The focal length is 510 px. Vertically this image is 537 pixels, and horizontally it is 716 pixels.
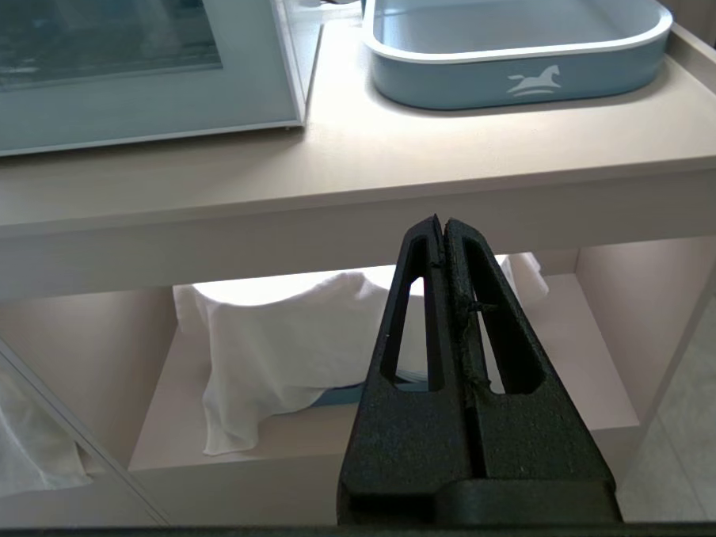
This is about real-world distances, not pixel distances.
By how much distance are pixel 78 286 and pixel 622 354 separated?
2.547ft

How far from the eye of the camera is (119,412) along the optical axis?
2.759 ft

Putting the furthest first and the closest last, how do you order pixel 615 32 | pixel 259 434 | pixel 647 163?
pixel 259 434 → pixel 615 32 → pixel 647 163

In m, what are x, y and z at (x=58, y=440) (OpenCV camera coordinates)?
(-0.472, 0.273, 0.854)

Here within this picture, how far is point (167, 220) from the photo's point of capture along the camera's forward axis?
0.487 metres

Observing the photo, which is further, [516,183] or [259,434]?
[259,434]

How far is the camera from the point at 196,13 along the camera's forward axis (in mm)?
467

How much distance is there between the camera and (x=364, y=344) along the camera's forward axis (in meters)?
0.769

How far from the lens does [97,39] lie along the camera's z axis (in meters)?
0.486

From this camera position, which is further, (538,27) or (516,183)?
(538,27)

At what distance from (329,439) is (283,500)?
18.8 centimetres

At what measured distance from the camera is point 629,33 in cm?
60.0

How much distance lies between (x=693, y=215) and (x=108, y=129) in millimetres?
600

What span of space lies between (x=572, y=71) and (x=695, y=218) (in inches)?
7.74

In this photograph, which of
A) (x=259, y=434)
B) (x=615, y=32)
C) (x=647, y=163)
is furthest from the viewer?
(x=259, y=434)

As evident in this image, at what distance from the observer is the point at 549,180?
0.455 meters

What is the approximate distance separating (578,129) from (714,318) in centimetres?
119.3

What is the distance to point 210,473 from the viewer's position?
85.3cm

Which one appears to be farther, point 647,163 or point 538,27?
point 538,27

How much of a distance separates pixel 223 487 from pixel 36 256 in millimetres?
530

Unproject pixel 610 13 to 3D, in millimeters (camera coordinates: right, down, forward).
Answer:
(341, -346, 664)

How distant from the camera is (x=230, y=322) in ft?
2.479

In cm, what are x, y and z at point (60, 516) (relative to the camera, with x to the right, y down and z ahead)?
(-50.3, 42.1, 91.8)
